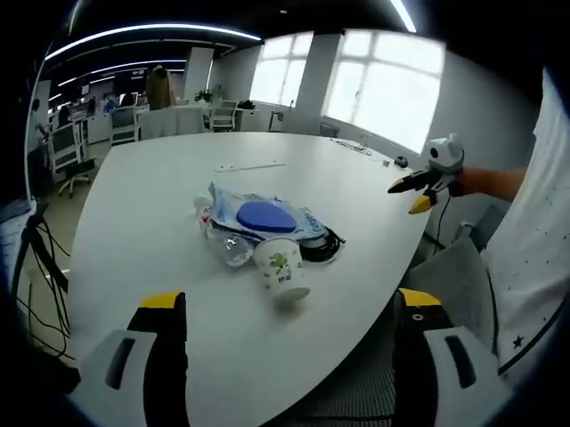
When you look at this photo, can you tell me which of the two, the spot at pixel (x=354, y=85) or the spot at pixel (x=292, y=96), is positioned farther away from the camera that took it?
The spot at pixel (x=292, y=96)
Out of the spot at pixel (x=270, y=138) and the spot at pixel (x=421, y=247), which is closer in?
The spot at pixel (x=270, y=138)
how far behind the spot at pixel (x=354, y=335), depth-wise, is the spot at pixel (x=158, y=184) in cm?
Roughly 21 cm
